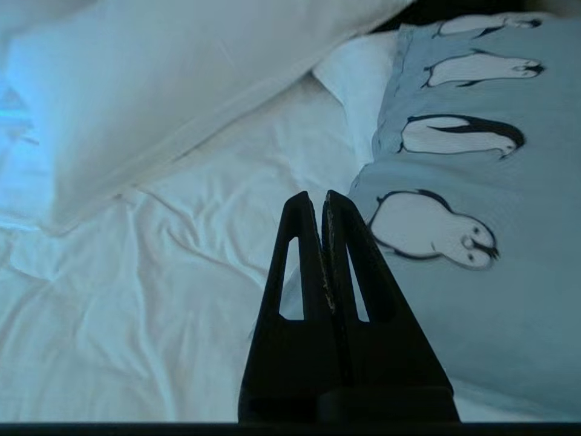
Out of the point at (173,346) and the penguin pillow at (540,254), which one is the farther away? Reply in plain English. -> It would be the point at (173,346).
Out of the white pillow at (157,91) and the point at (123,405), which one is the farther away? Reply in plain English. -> It would be the white pillow at (157,91).
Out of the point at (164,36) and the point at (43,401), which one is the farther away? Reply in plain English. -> It would be the point at (164,36).
